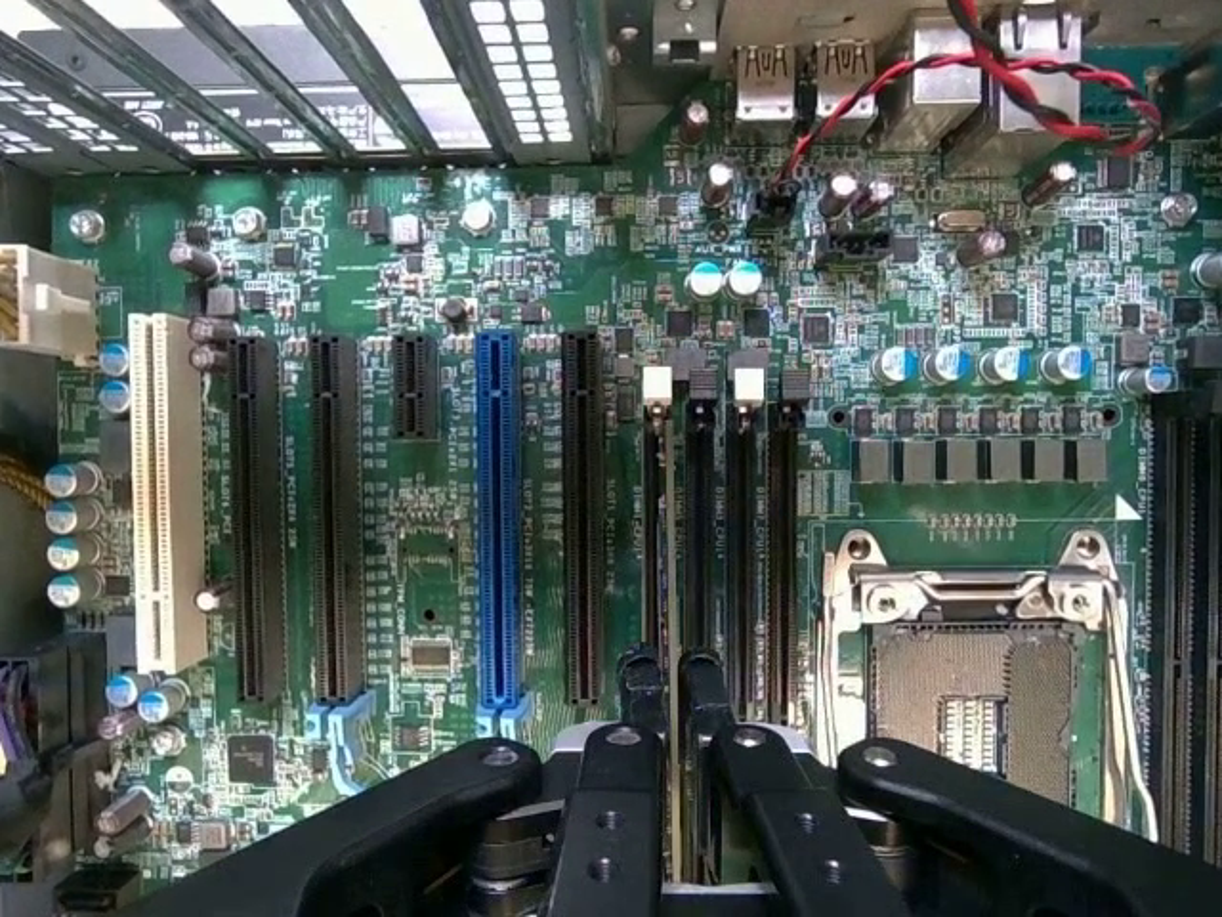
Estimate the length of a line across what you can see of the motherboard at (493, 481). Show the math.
Actual span ≈ 26.7 cm
Endpoints: (80, 503), (1149, 448)
Apparent span = √((1149 − 80)² + (503 − 448)²) = 1070 px
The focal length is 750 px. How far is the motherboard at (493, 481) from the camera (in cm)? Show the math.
Depth = focal length × actual span / apparent span = 750 × 26.7 / 1070 = 18.7 cm
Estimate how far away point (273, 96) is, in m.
0.150
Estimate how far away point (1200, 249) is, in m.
0.182
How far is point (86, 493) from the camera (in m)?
0.189
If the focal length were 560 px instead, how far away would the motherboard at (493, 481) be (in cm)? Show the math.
Depth = focal length × actual span / apparent span = 560 × 26.7 / 1070 = 14.0 cm
